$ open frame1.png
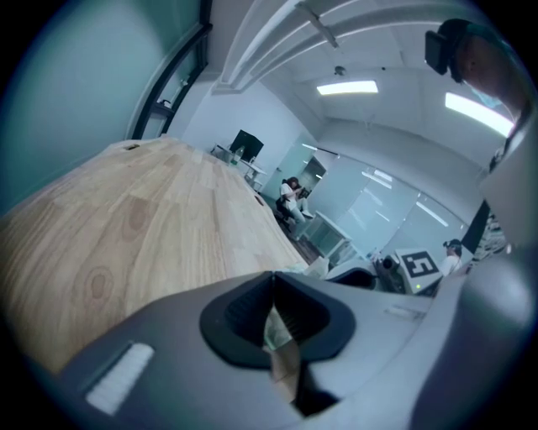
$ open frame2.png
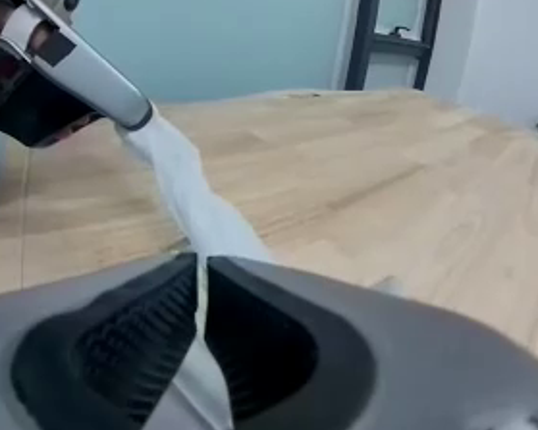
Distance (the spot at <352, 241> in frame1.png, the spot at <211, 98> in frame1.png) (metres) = 4.3
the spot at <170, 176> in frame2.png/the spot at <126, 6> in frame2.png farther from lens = spot at <126, 6> in frame2.png
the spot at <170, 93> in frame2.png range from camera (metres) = 0.9
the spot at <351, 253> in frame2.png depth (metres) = 0.3
